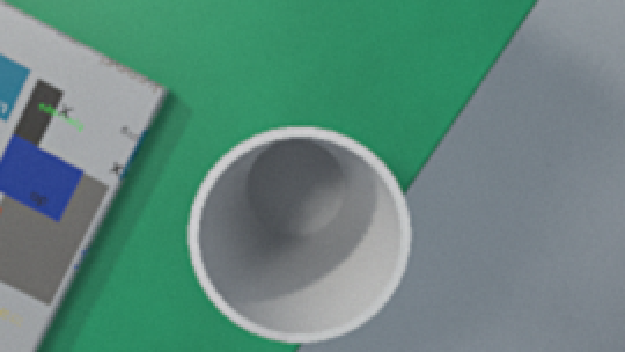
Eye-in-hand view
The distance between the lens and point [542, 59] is 49 inches.
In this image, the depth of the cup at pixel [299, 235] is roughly 12 inches.
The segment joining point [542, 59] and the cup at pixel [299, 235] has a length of 41 inches.
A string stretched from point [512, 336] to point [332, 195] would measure 44 inches.
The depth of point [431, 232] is 51 inches.
